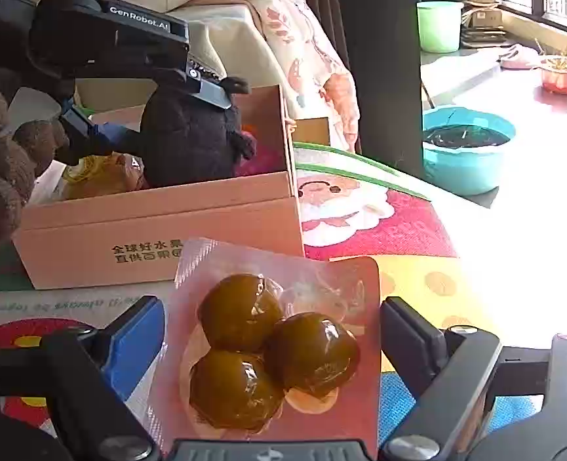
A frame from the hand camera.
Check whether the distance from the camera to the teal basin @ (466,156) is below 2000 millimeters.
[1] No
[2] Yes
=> [2]
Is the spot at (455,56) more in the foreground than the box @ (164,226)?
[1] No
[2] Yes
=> [1]
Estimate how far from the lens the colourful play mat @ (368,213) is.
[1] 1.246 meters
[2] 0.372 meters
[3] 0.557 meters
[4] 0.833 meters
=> [2]
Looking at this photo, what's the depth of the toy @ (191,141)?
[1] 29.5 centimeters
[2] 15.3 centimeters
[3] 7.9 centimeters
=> [1]
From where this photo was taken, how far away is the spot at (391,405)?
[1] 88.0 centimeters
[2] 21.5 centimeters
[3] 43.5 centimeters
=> [2]
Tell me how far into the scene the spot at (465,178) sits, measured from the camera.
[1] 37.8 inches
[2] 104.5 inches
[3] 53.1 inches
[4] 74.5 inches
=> [3]
